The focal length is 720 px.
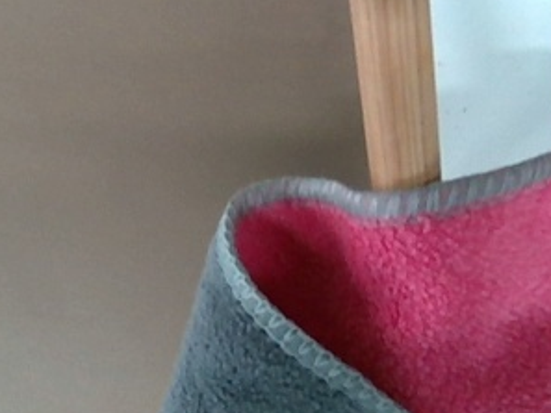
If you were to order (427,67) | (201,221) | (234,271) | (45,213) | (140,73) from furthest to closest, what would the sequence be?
(45,213) → (201,221) → (140,73) → (234,271) → (427,67)

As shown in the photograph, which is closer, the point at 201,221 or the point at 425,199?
the point at 425,199

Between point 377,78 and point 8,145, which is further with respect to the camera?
point 8,145

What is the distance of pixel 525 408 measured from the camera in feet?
0.502

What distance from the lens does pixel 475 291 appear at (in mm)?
144

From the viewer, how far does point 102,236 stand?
0.356m

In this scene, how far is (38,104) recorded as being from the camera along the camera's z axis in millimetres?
325

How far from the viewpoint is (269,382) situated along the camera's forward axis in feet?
0.514

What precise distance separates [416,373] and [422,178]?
4.2cm

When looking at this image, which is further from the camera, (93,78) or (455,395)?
(93,78)

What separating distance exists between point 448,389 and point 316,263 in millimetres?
39

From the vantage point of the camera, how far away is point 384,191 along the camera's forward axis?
14.5 cm

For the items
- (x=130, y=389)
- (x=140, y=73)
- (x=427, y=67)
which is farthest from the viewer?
(x=130, y=389)

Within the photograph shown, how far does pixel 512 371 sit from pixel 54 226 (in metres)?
0.265

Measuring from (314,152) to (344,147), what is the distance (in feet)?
0.043

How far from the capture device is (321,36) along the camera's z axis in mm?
271

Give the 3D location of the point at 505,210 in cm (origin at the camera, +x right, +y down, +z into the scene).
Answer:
(4.6, 0.1, 14.3)

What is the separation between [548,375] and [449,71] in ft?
0.457

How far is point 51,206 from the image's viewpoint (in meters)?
0.356

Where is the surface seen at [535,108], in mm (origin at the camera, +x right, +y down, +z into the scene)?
(94, -36, 258)

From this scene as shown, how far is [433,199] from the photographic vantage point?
0.141m

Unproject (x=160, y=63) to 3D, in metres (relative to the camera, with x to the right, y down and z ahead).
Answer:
(-0.048, -0.059, 0.296)

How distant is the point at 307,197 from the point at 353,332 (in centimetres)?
3.2
